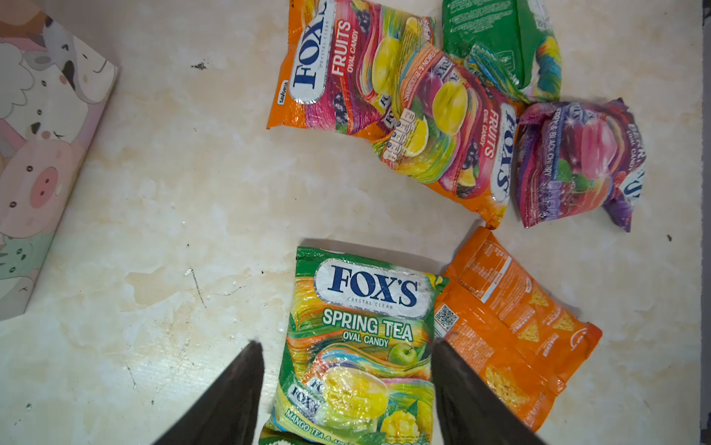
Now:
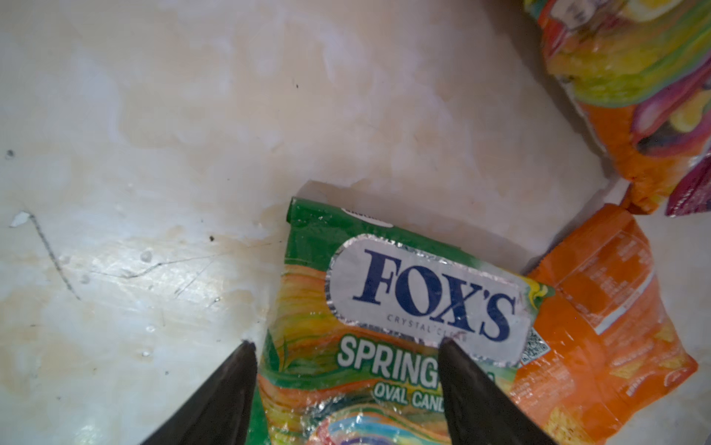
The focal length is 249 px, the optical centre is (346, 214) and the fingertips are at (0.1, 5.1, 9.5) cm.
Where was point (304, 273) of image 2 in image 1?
[303, 279]
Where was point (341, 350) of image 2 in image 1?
[324, 316]
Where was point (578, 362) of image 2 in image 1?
[478, 323]
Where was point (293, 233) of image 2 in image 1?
[298, 261]
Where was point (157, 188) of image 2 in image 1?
[239, 252]
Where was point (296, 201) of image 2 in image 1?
[298, 248]
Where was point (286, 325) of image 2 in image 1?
[297, 305]
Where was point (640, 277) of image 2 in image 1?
[499, 264]
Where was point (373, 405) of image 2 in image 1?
[343, 343]
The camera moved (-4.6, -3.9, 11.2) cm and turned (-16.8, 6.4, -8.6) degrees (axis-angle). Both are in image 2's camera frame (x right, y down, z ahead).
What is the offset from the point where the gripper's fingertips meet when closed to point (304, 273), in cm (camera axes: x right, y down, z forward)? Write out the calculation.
Same point in image 1: (303, 279)
Lens distortion: small
Corrected for the turn = (303, 279) rotated by (16.8, -6.4, 8.6) degrees = (271, 196)
Parallax in y = 196 - 273 = -77 px
Pixels from centre = 196 - 214 = -18 px
Depth = (focal length * move down - pixels from centre * move ahead) / parallax = (249 * (-3.9) - (-18) * 11.2) / (-77) = (-971.1 - (-201.6)) / (-77) = -769.5 / (-77) = 10.0 cm
Right of the camera ≈ -1.7 cm
Down from the camera ≈ 2.2 cm
Offset = (right, down, depth) - fingertips = (-1.7, 2.2, 10.0) - (0.1, 5.1, 9.5) = (-1.8, -2.9, 0.5) cm
Between the fingers? no
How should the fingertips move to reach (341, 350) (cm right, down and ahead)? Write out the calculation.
Same point in image 1: (324, 316)
Lens distortion: small
Corrected for the turn = (324, 316) rotated by (16.8, -6.4, 8.6) degrees = (289, 233)
Parallax in y = 233 - 350 = -117 px
Pixels from centre = 233 - 214 = 19 px
Depth = (focal length * move down - pixels from centre * move ahead) / parallax = (249 * (-3.9) - 19 * 11.2) / (-117) = (-971.1 - 212.8) / (-117) = -1183.9 / (-117) = 10.1 cm
Right of the camera ≈ -0.2 cm
Down from the camera ≈ 5.2 cm
Offset = (right, down, depth) - fingertips = (-0.2, 5.2, 10.1) - (0.1, 5.1, 9.5) = (-0.3, 0.1, 0.6) cm
Between the fingers? yes
